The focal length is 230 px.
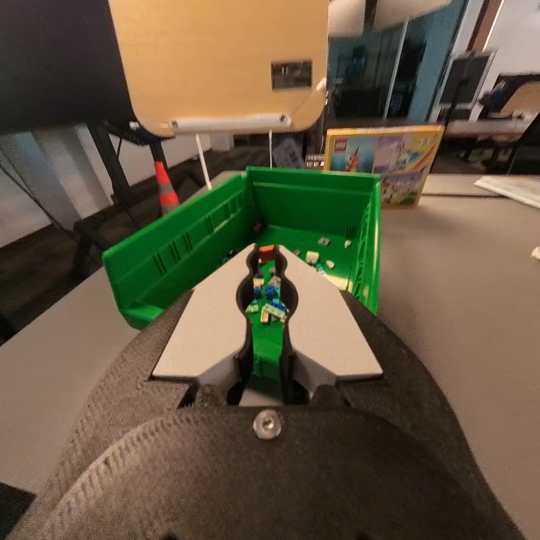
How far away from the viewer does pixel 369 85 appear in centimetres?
488.5

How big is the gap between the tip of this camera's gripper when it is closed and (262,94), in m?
0.38

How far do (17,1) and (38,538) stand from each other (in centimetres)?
150.8

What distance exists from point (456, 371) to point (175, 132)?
20.53 inches

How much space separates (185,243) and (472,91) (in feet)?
7.62

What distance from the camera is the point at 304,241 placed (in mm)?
381

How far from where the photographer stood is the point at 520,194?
0.49 meters

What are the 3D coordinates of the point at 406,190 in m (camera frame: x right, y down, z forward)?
(0.268, -0.156, 0.445)

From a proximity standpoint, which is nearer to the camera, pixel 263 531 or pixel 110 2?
pixel 263 531

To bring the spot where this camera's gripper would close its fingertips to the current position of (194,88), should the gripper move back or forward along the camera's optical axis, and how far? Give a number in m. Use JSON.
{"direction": "forward", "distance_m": 0.238}

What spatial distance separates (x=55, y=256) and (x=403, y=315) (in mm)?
2439

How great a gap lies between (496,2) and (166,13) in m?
5.38

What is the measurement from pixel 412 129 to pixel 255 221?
312 millimetres

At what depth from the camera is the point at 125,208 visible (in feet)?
4.69

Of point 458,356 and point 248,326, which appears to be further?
point 458,356

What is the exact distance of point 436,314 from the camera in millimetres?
252

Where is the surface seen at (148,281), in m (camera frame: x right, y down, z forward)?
(-0.120, 0.012, 0.224)

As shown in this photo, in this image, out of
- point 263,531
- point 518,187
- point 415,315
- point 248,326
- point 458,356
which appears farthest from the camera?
point 518,187

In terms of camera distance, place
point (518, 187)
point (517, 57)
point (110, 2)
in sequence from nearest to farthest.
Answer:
point (110, 2), point (518, 187), point (517, 57)

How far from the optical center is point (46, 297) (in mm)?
1440

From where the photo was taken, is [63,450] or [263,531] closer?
[263,531]

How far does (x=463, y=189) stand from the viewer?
1.775ft

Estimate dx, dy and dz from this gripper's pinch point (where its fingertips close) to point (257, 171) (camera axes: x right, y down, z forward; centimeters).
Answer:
(-2.0, -14.5, 21.6)

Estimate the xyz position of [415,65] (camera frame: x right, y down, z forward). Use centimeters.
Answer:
(297.3, -418.6, 462.8)

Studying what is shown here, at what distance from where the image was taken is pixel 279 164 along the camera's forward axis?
2.45 m

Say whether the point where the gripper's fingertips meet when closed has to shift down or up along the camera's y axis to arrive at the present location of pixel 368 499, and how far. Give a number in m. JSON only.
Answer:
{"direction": "down", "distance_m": 0.056}

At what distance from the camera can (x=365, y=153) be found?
410 millimetres
